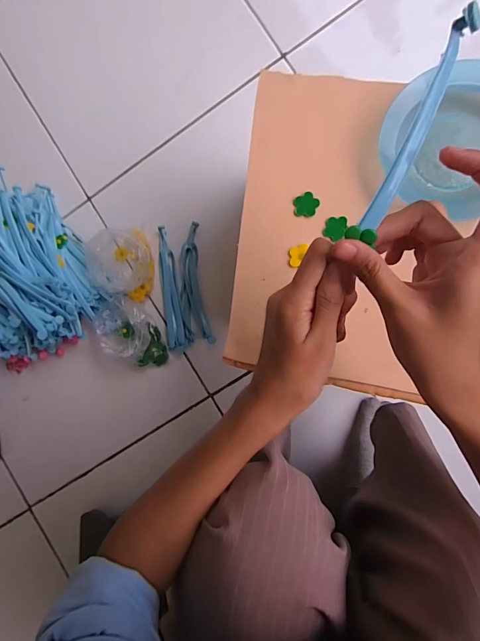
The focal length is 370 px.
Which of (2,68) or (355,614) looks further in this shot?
(2,68)

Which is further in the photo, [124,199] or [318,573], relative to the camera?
[124,199]

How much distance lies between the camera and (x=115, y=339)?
1.955ft

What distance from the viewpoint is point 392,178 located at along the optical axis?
0.20 meters

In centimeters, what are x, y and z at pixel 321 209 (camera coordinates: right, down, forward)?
(7.6, -10.5, 35.1)

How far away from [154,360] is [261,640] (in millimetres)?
424

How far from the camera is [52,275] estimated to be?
553 millimetres

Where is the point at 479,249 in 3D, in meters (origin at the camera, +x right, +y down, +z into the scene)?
(0.118, -0.035, 0.184)

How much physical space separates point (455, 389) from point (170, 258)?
493mm

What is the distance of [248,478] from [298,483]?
37mm

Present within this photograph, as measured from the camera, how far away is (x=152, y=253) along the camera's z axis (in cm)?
62.6

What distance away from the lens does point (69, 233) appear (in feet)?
2.02

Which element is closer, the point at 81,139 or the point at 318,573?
the point at 318,573

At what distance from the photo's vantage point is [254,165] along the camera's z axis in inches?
14.15

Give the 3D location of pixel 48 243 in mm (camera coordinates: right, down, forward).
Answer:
(-290, -116, 565)

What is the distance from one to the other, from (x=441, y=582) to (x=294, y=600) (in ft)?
0.30

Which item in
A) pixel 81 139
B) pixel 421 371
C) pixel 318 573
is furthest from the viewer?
pixel 81 139

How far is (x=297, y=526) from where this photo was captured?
0.24 m

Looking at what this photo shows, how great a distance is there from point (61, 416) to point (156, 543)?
47.6cm

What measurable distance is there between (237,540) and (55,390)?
0.54m

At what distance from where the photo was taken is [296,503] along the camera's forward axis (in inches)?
10.04

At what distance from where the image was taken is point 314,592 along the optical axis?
228mm

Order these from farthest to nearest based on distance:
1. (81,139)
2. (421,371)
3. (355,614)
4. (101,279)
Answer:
(81,139) → (101,279) → (355,614) → (421,371)
